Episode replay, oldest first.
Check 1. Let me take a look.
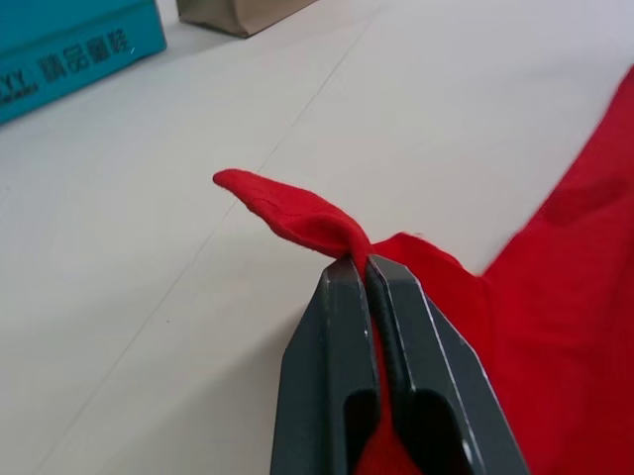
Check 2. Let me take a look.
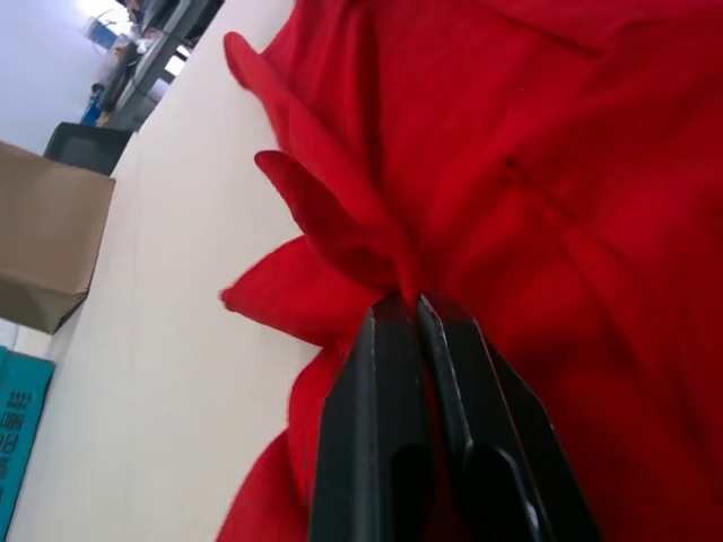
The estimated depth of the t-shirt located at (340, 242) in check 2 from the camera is 11.5 centimeters.
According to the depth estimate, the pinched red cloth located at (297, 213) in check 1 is 10.4 centimeters from the camera.
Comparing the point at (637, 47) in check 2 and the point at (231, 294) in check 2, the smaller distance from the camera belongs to the point at (637, 47) in check 2.
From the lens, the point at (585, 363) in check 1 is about 13.1 centimeters away.
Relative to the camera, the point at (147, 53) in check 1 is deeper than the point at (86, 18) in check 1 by 5.3 centimeters.
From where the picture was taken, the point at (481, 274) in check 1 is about 16.2 centimeters away.
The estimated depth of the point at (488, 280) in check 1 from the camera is 15.8 centimeters.
